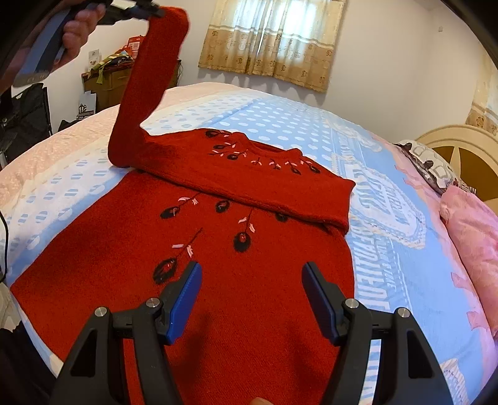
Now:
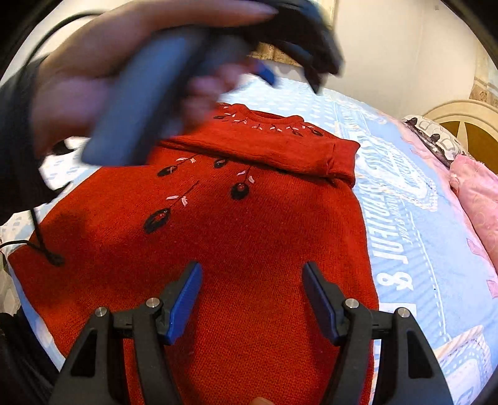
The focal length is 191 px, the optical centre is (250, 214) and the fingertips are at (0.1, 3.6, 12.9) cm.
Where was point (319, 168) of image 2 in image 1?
[316, 214]
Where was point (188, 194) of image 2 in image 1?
[193, 243]
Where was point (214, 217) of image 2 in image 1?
[219, 271]
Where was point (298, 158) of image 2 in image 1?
[297, 202]
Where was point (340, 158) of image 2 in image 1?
[335, 202]
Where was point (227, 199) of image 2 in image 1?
[230, 251]
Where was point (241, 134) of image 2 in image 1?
[241, 170]
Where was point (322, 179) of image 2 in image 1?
[318, 225]
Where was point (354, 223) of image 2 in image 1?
[344, 274]
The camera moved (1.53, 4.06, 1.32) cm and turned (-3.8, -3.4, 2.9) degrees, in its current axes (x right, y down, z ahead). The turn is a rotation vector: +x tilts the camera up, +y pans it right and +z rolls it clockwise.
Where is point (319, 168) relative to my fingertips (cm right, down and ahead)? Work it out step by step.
Same point in image 1: (316, 214)
Lens distortion: too large to triangulate
Depth by eye ≈ 22.9 cm
Right of the camera ≈ 8.8 cm
Down from the camera ≈ -5.9 cm
Offset = (right, down, depth) − fingertips = (8.8, -5.9, 22.9) − (0.1, 3.6, 12.9) = (8.7, -9.5, 10.0) cm
Would the fingertips close on that exact spot? no
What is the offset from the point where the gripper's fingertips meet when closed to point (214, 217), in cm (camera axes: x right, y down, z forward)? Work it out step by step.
Same point in image 1: (219, 271)
Lens distortion: small
Corrected for the turn = (219, 271) rotated by (3.8, 3.4, -2.9) degrees = (233, 258)
Parallax in y = 258 − 217 = 41 px
Pixels from centre = 258 − 214 = 44 px
Depth = (focal length × move down − pixels from centre × move ahead) ÷ parallax = (191 × 4.06 − 44 × 1.32) ÷ 41 = (775.46 − 58.08) ÷ 41 = 717.38 ÷ 41 = 17.5 cm
Right of the camera = (x − centre x) × depth ÷ focal length = (214 − 250) × 17.5 ÷ 191 = -3.3 cm
Down from the camera = (y − centre y) × depth ÷ focal length = (217 − 214) × 17.5 ÷ 191 = 0.3 cm
Offset = (right, down, depth) − fingertips = (-3.3, 0.3, 17.5) − (0.1, 3.6, 12.9) = (-3.4, -3.3, 4.6) cm
Would the fingertips close on that exact spot? no
